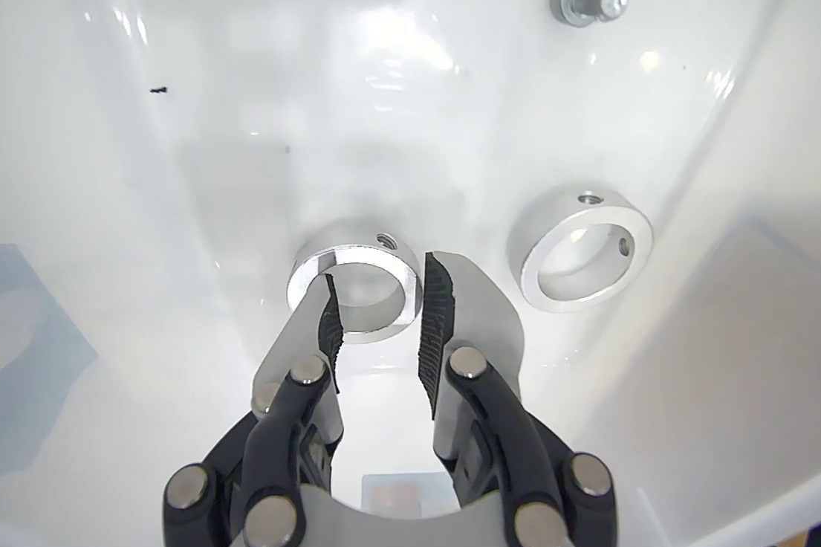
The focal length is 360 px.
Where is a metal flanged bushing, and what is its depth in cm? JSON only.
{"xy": [578, 246], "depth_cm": 14.3}
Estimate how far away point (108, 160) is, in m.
0.11
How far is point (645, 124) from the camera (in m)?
0.11
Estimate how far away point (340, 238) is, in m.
0.12
